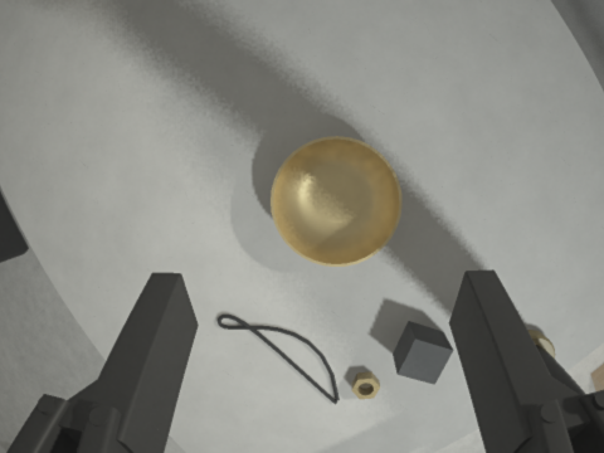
1. Please determine how far apart the point at (86, 351) and the bowl near (336, 201) are.
[A] 177 centimeters [B] 366 centimeters
A
2. Let me check the distance from the point at (18, 52) to the block near (422, 352).
[A] 21 centimeters [B] 39 centimeters [C] 133 centimeters [D] 72 centimeters
D
3. Need depth of the nut near (366, 391) from the camera.
[A] 27 centimeters [B] 46 centimeters [C] 16 centimeters
B
